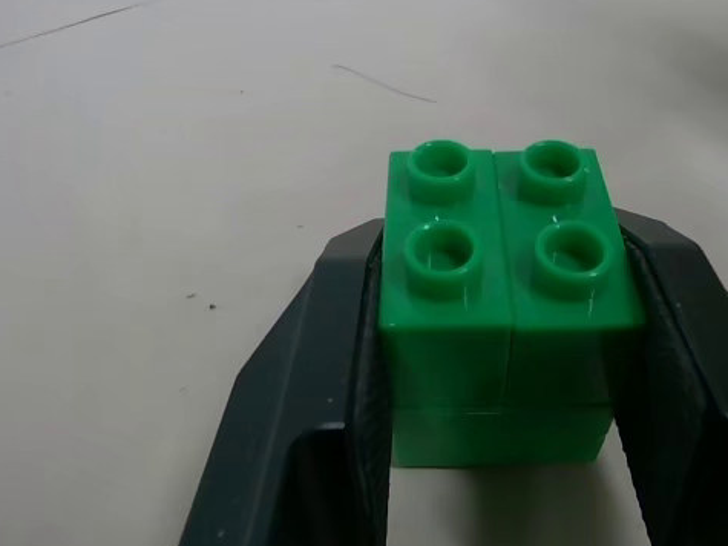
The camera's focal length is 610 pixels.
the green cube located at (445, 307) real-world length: 4 centimetres
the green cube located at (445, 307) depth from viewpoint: 7 centimetres
